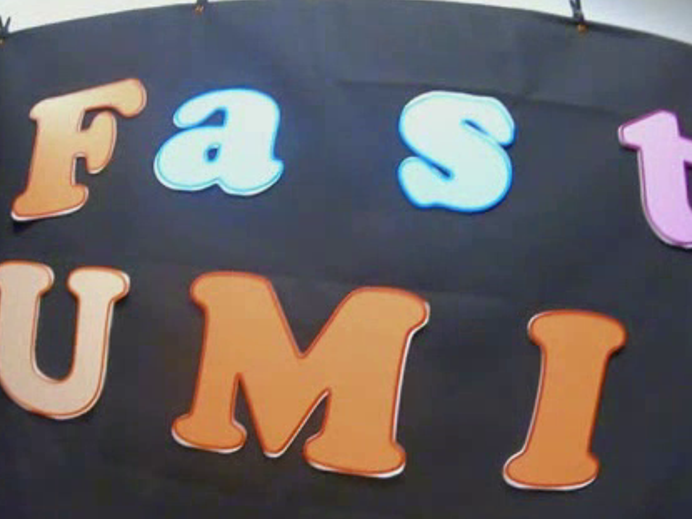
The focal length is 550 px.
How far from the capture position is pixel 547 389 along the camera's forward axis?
784mm

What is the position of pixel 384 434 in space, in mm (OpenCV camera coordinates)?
(64, 293, 772)

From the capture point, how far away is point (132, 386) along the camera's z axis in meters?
0.84

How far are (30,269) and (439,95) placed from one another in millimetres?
862

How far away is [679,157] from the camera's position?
2.996ft

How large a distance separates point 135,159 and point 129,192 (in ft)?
0.27

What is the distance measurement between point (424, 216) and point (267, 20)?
61.1 centimetres

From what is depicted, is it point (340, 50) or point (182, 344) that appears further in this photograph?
point (340, 50)

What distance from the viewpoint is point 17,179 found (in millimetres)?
1011

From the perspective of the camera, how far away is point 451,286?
0.85 m

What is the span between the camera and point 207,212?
0.93 m

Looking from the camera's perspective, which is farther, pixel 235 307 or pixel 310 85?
pixel 310 85

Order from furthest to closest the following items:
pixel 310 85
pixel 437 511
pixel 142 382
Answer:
pixel 310 85
pixel 142 382
pixel 437 511

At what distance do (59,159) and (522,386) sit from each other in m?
1.00

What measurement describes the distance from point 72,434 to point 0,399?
19.8 centimetres

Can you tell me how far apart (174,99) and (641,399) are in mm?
1052

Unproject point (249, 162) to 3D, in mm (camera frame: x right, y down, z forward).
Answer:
(-165, -200, 951)

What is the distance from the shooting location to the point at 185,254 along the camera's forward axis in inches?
35.65

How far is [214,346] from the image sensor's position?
84.0cm

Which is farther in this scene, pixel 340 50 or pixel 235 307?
pixel 340 50

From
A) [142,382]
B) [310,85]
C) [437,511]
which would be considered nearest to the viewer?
[437,511]

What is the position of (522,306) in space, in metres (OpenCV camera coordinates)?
(0.280, 0.076, 0.829)

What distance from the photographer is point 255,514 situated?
74.7 cm
